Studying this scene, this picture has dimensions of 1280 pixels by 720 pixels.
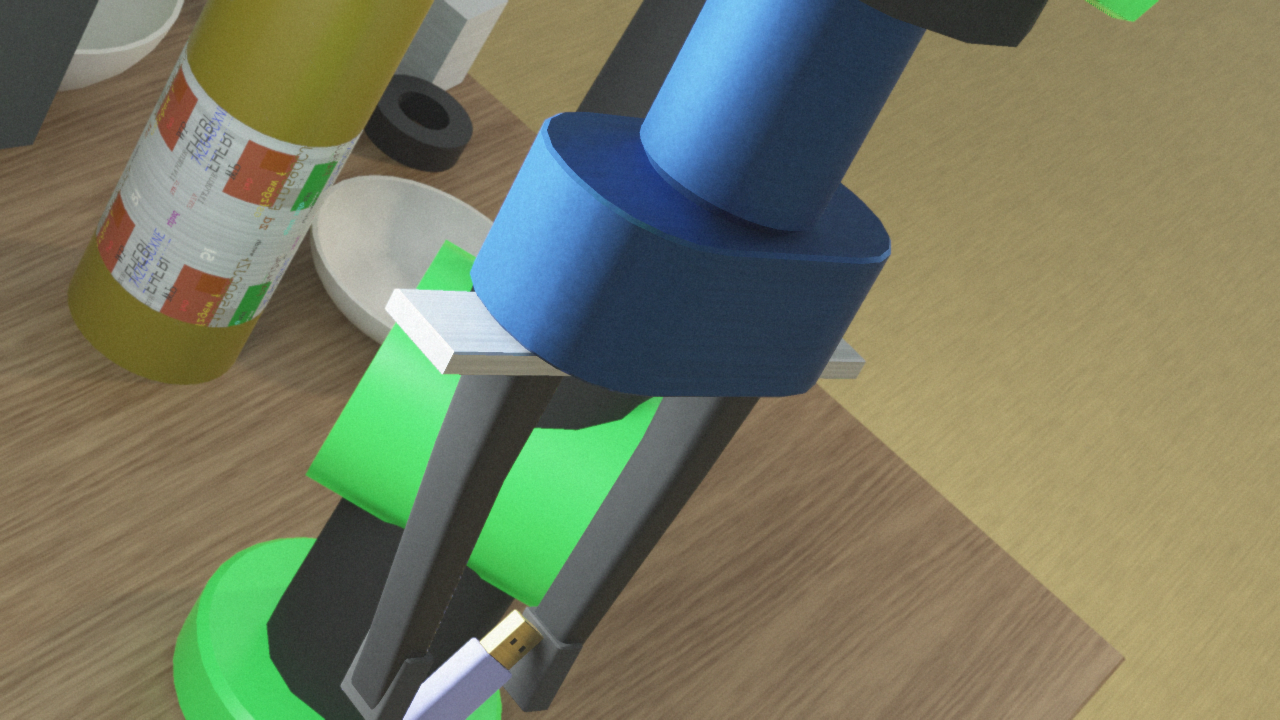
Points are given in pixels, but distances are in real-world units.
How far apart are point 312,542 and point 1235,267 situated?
2.351 meters

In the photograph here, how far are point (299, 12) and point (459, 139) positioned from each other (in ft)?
1.206

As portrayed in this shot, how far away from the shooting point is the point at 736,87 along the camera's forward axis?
1.803 ft

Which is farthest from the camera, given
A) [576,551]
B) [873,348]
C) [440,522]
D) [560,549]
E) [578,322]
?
[873,348]

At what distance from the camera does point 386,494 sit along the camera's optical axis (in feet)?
3.330

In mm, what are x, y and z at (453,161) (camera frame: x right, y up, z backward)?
(-106, 112, -1490)

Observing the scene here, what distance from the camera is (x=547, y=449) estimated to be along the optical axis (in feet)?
3.276

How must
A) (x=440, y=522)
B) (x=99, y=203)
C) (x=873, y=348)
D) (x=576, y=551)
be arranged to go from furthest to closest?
1. (x=873, y=348)
2. (x=99, y=203)
3. (x=576, y=551)
4. (x=440, y=522)

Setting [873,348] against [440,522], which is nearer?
[440,522]

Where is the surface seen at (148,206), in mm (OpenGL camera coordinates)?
(-224, 70, -1199)

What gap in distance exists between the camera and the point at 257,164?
1.169 m

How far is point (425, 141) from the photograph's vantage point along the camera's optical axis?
57.77 inches

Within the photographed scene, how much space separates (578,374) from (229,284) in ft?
2.243

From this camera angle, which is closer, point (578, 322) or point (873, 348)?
point (578, 322)

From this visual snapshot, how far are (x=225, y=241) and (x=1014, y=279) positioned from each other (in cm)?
194.2

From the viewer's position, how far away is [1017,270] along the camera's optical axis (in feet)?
10.020

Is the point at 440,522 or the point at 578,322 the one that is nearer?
the point at 578,322

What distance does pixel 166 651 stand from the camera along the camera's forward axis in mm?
1130

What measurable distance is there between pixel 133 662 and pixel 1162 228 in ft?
7.810

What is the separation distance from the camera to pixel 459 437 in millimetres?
580

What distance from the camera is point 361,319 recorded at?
1313 mm

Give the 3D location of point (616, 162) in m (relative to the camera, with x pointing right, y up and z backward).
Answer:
(-0.005, 0.042, -0.562)

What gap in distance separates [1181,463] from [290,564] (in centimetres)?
192.3
